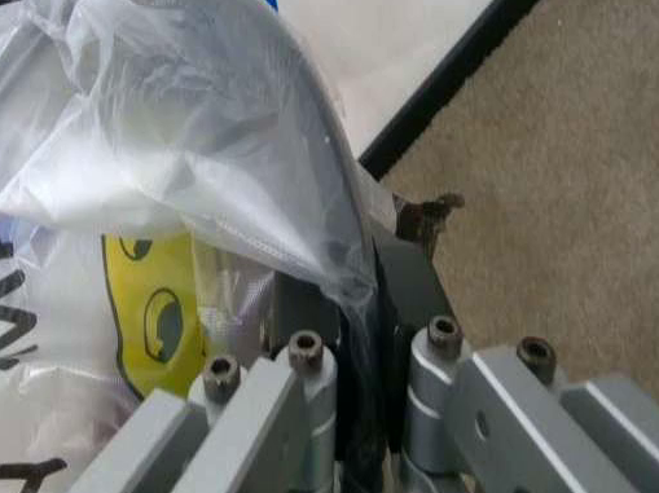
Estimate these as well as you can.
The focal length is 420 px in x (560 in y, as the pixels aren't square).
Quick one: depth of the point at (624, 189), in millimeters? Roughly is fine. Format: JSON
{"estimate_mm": 444}

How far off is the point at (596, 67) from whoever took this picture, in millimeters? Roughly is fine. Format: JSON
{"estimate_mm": 499}

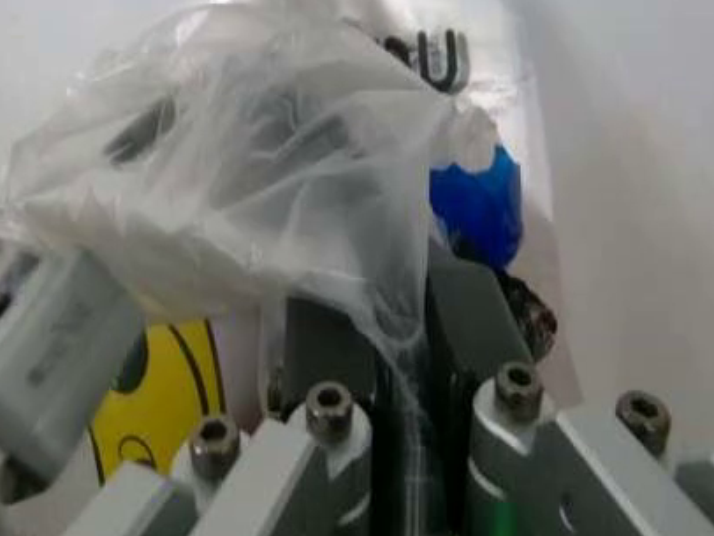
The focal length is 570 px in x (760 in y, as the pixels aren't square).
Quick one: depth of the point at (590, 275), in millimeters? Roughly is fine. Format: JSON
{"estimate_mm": 457}

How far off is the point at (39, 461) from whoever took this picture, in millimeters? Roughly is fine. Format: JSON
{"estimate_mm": 131}

